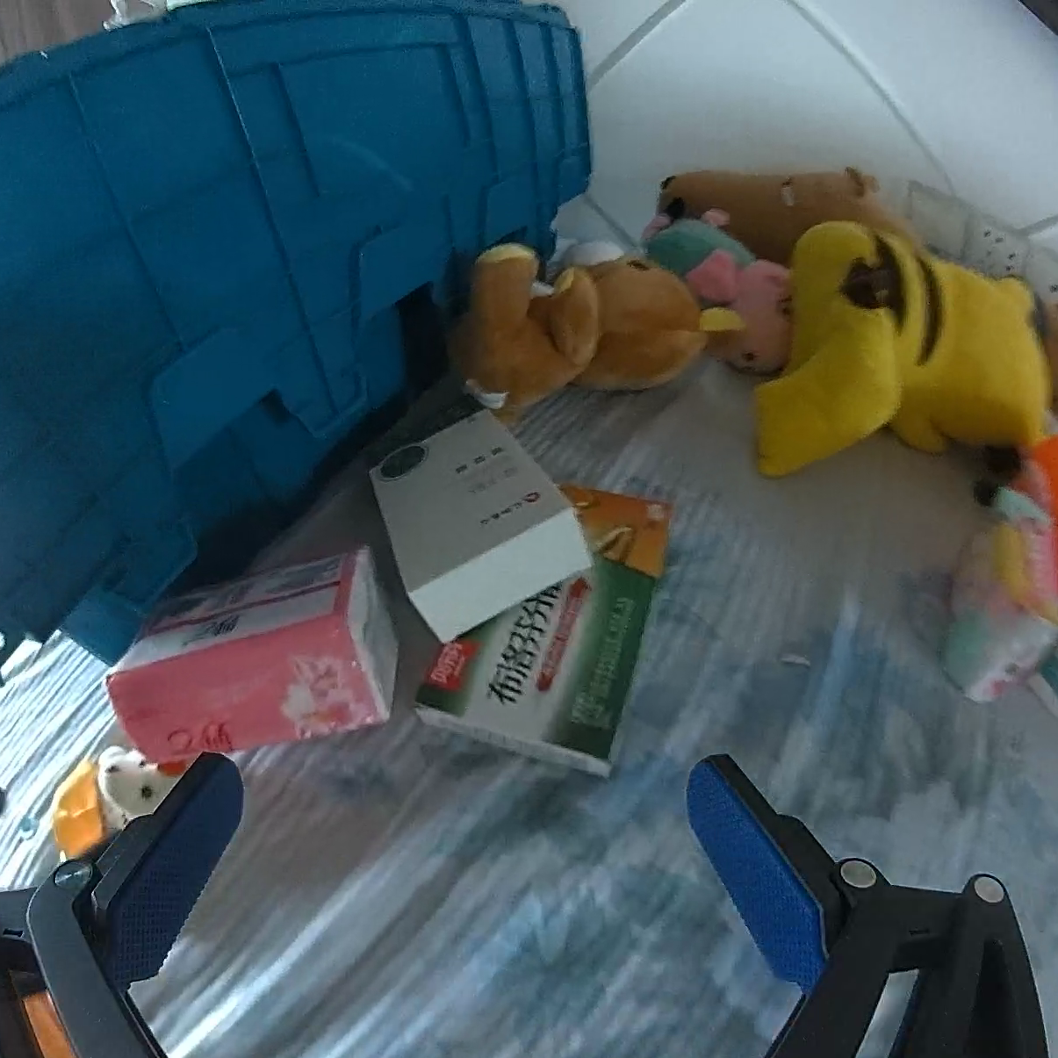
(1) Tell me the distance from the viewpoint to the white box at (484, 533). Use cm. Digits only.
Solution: 22.5
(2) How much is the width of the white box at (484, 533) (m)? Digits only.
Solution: 0.076
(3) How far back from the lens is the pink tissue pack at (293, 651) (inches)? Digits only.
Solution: 7.4
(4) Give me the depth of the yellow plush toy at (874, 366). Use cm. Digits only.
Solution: 22.3
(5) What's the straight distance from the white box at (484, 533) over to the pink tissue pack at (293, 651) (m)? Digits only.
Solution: 0.092
